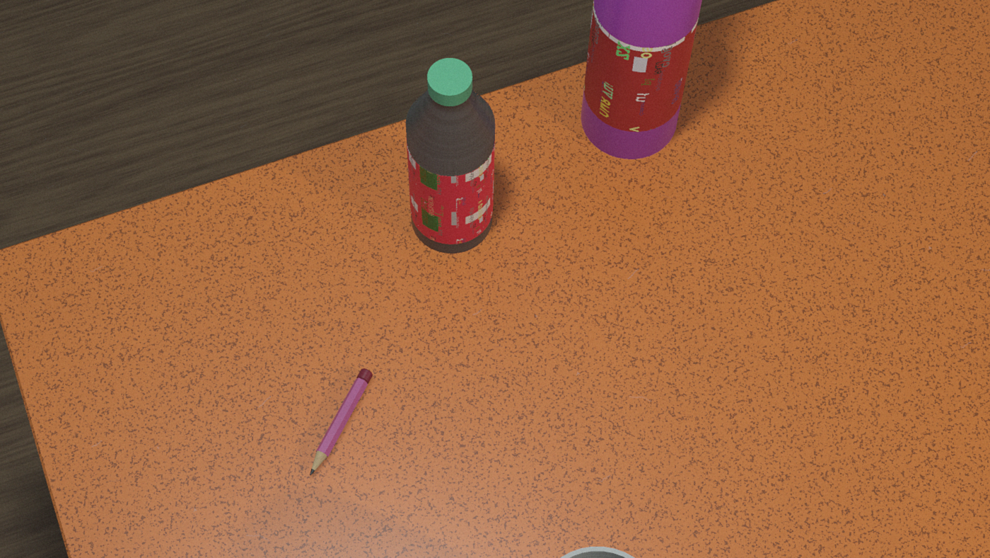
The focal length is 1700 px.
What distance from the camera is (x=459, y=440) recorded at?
3.990 ft

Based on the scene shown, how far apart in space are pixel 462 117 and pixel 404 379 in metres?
0.208

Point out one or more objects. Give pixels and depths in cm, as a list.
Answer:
- bottle [450, 161]: 116.7 cm

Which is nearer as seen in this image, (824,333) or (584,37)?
(824,333)

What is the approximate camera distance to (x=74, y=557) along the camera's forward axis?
3.845 feet

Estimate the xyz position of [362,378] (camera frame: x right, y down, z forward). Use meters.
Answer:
(-0.096, 0.072, 1.227)

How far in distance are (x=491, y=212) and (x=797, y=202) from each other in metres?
0.240

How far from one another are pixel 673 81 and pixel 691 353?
0.200 metres

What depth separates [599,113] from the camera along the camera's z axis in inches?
50.77

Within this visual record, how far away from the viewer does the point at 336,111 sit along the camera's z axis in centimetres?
220.8

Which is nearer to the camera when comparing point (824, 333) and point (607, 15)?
point (607, 15)

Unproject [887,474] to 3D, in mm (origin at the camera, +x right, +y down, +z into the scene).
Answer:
(280, 139, 1209)

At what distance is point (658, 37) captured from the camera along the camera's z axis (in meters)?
1.183

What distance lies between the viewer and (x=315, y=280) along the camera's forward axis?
1.274 metres

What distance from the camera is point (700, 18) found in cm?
228.5

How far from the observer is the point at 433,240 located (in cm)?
127.3

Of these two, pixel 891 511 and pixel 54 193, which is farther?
pixel 54 193

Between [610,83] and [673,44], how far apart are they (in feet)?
0.219
